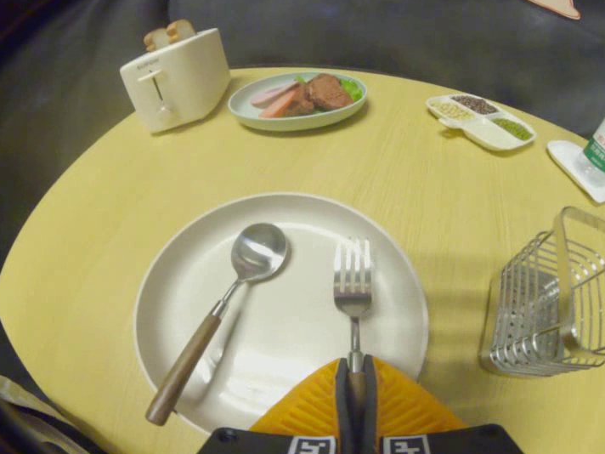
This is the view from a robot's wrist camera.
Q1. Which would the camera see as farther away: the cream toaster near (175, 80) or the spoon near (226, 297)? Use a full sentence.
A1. Of the cream toaster near (175, 80) and the spoon near (226, 297), the more remote from the camera is the cream toaster.

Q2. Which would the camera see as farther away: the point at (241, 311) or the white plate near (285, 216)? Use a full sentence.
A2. Of the point at (241, 311) and the white plate near (285, 216), the more remote from the camera is the white plate near (285, 216).

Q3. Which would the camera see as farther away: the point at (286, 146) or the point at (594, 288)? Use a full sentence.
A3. Of the point at (286, 146) and the point at (594, 288), the more remote from the camera is the point at (286, 146).

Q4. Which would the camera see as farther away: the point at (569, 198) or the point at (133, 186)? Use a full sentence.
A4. Of the point at (569, 198) and the point at (133, 186), the more remote from the camera is the point at (133, 186).

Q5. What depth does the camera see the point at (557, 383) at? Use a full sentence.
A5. The point at (557, 383) sits 12.1 cm from the camera.

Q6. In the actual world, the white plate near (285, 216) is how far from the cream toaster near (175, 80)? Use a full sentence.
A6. The white plate near (285, 216) and the cream toaster near (175, 80) are 31.1 cm apart.

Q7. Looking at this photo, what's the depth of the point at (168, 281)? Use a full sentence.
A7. The point at (168, 281) has a depth from the camera of 20.9 cm.

